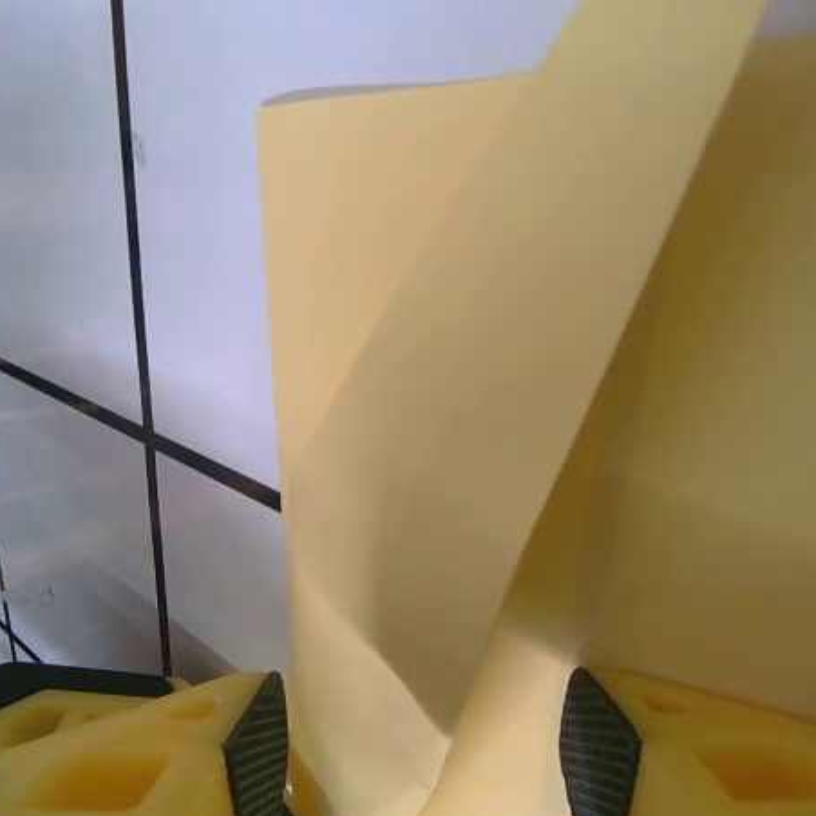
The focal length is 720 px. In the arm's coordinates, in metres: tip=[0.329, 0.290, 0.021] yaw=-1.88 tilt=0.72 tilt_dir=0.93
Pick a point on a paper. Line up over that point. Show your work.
Paper: pixel (561, 362)
Going straight down, the gripper lands at: (474, 674)
Offset right in the picture ≈ 0.012 m
Offset up in the picture ≈ 0.045 m
Picture right, in the arm's axes = (cos(yaw), sin(yaw)) = (cos(-1.88), sin(-1.88)) = (-0.304, -0.953)
Picture up, in the arm's axes = (-sin(yaw), cos(yaw)) = (0.953, -0.304)
Move = offset right * picture right + offset up * picture up = 0.012 * (-0.304, -0.953) + 0.045 * (0.953, -0.304) = (0.039, -0.025) m
Target = tip + move = (0.329, 0.290) + (0.039, -0.025) = (0.368, 0.265) m
Length of the move = sqrt(0.039^2 + (-0.025)^2) = 0.046 m
Lined up before the move (within 0.02 m)? 0.046 >= 0.02, so no
